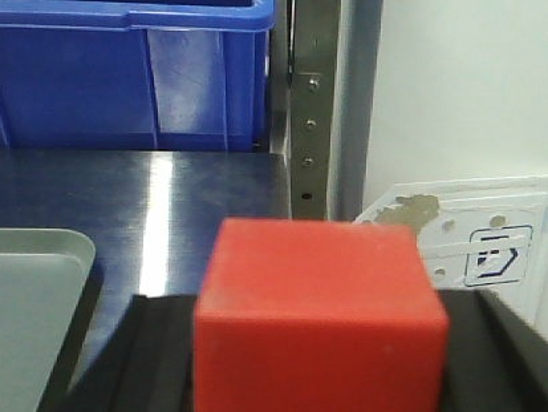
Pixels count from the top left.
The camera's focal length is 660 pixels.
**Distance between the spot at (531, 129) and the spot at (454, 76) please
Measure in cm.**
13.6 cm

**Camera-to-spot at (546, 411) range? Measure in cm.**
8.3 cm

**For this image, determine the depth of the spot at (454, 76). Measure in cm.**
79.7 cm

**need distance the spot at (207, 235) to the spot at (37, 348)
Measure in cm.**
14.7 cm

**Depth estimate for the spot at (345, 213), please. Measure in cm.**
94.9 cm

**For this image, determine the depth of the spot at (37, 348). Measure in cm.**
40.4 cm

**Which one is more distant from the lens: the spot at (174, 311) or the spot at (531, 129)?**
the spot at (531, 129)

